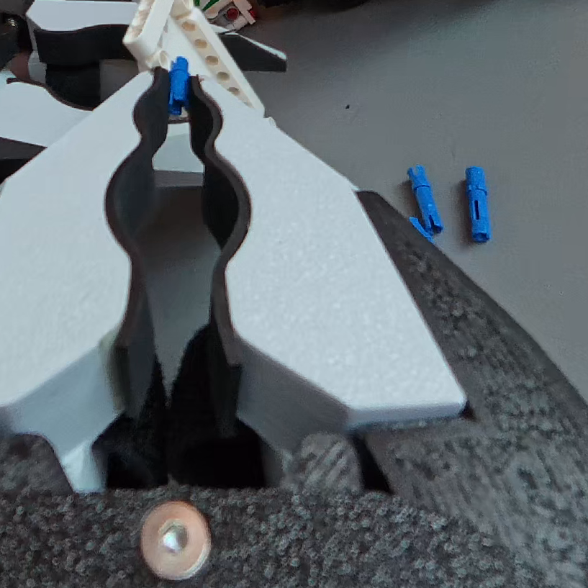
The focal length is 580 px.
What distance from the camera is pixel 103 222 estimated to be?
8.5cm

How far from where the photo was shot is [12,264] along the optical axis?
0.077m

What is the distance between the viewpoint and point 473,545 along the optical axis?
2.37 inches

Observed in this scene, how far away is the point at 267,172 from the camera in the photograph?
9.8cm

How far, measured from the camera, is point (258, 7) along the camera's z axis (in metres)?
0.296

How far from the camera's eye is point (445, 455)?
0.070 metres

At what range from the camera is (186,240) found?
230 mm

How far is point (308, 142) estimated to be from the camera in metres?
0.227

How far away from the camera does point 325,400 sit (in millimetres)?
71
